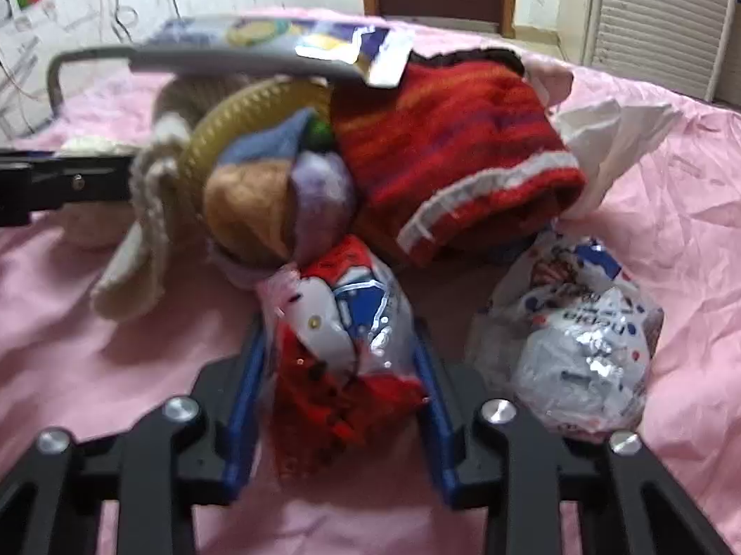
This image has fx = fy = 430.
As for the snack wrapper at <344, 382> and the red knit hat, the farther away is the red knit hat.
To grasp the snack wrapper at <344, 382>, the gripper must open about 3.4 centimetres.
The direct distance between the red knit hat at <461, 160> and the snack wrapper at <344, 382> works out to 6.8 centimetres.
